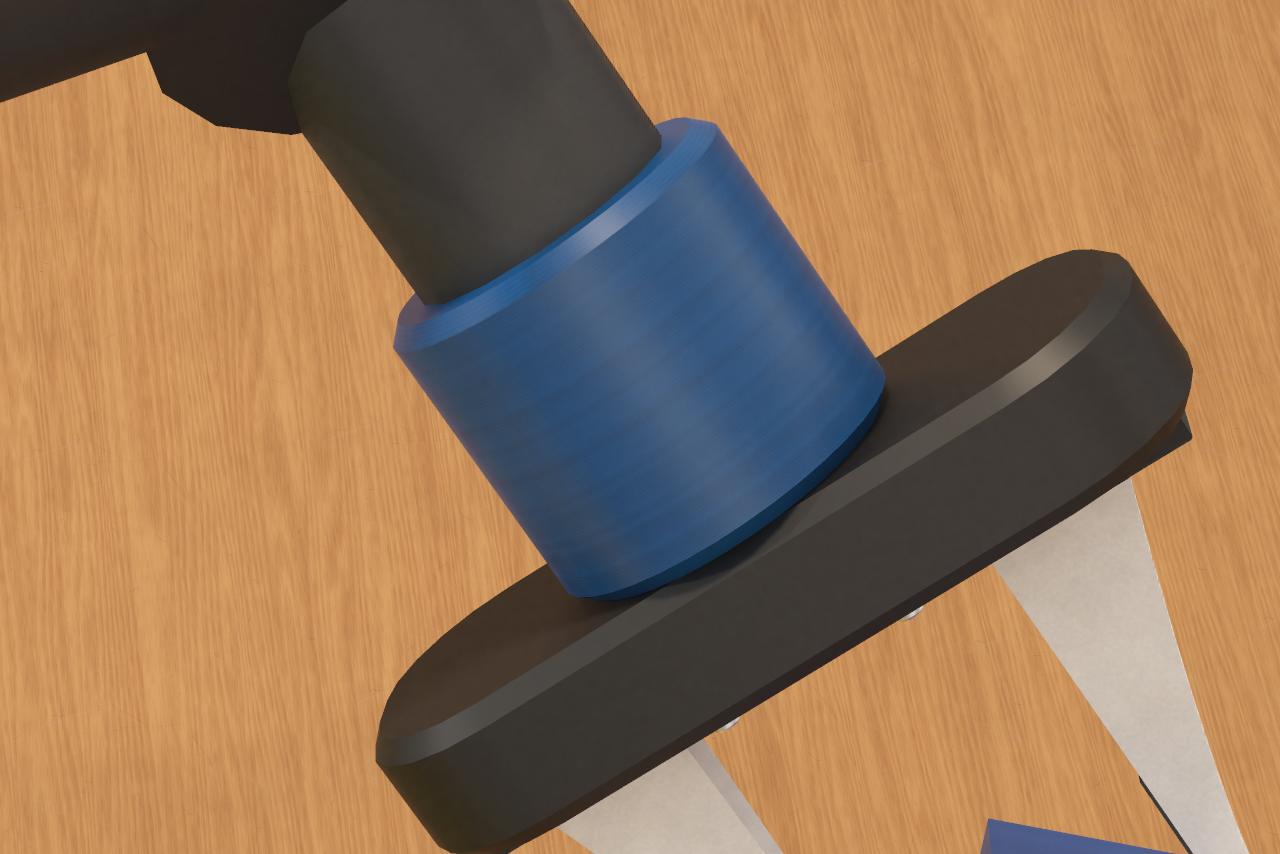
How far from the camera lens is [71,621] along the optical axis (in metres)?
1.76

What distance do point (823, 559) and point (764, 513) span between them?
0.01 metres

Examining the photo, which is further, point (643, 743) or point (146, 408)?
point (146, 408)

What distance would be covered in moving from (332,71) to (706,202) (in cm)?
6.0

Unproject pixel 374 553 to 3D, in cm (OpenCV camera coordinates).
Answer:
(-13.3, 6.4, 180.2)

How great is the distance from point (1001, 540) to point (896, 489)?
18mm

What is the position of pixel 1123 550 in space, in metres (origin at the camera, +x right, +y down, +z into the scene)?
(0.076, 0.020, 0.566)

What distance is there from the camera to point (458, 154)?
21.09 inches

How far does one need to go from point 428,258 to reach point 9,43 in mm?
79

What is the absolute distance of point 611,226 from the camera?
534 millimetres

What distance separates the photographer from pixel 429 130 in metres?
0.54

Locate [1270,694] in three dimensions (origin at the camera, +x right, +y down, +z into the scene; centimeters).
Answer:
(31.9, 13.5, 181.5)

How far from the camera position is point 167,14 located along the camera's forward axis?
0.52m

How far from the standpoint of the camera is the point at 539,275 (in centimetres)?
53.3

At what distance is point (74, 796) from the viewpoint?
1.71m

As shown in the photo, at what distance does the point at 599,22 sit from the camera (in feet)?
6.60

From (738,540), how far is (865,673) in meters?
1.26

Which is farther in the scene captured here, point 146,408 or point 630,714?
point 146,408

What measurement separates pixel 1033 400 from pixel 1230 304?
1.44 m

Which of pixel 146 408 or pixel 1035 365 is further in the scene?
pixel 146 408

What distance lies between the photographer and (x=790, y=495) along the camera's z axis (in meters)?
0.54
